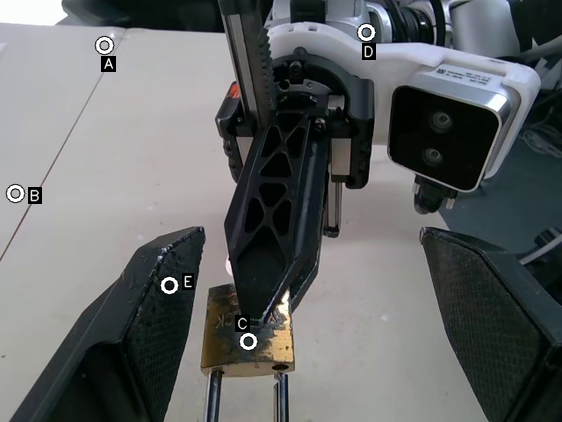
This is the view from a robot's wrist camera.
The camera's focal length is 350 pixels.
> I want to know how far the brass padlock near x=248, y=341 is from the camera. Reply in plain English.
The range from the camera to the brass padlock near x=248, y=341 is 9.1 cm.
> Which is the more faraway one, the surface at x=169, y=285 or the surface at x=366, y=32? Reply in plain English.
As for the surface at x=169, y=285 and the surface at x=366, y=32, the farther away is the surface at x=366, y=32.
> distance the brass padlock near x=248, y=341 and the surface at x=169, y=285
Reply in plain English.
The distance of the brass padlock near x=248, y=341 from the surface at x=169, y=285 is about 2.7 cm.
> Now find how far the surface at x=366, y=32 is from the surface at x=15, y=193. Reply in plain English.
A straight line from the surface at x=15, y=193 to the surface at x=366, y=32 would be 31.0 cm long.
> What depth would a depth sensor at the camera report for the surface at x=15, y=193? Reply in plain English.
Along the camera's viewing axis, the surface at x=15, y=193 is 29.7 cm out.
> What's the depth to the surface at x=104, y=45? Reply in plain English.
Seen from the camera, the surface at x=104, y=45 lies at a depth of 53.3 cm.
